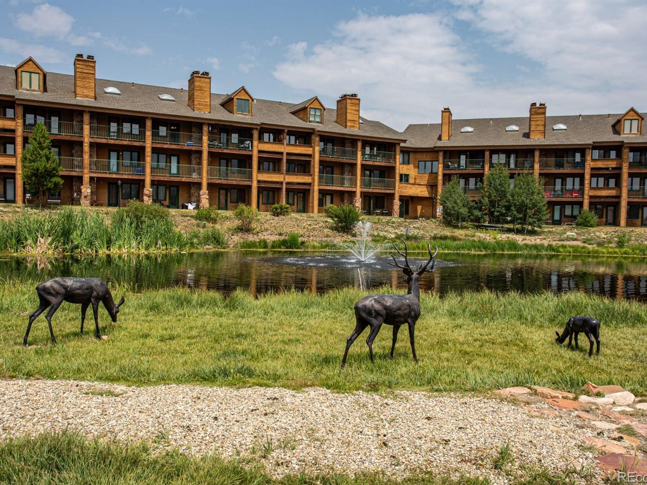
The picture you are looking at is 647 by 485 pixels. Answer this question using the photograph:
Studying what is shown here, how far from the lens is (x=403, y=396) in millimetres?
6743

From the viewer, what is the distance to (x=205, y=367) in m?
7.70

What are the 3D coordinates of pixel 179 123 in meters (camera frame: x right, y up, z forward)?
(-12.94, 10.73, 47.94)

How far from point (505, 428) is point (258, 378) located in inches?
133

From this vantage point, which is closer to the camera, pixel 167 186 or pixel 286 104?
pixel 167 186

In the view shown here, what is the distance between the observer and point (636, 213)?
54466mm

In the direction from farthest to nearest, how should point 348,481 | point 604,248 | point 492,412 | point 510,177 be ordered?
point 510,177 > point 604,248 > point 492,412 > point 348,481

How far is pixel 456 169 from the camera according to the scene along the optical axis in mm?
58081

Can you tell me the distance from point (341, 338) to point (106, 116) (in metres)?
41.6

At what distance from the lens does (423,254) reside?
120ft

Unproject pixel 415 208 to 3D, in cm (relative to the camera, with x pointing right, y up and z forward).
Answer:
(1051, 390, 6053)

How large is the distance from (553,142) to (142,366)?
54706 mm

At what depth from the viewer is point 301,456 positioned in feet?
16.2

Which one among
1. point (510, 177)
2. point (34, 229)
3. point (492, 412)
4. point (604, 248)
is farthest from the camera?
point (510, 177)

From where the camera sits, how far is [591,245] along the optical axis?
138ft

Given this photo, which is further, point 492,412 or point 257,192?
point 257,192

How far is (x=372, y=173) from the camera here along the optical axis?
191 feet

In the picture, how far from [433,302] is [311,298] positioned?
3447mm

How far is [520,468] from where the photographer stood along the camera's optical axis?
15.9 ft

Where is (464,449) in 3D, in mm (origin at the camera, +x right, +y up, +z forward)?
(1379, -2023, 5199)

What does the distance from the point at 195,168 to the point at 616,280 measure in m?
35.2

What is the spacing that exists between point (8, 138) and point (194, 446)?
4558 centimetres

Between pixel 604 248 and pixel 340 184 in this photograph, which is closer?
pixel 604 248
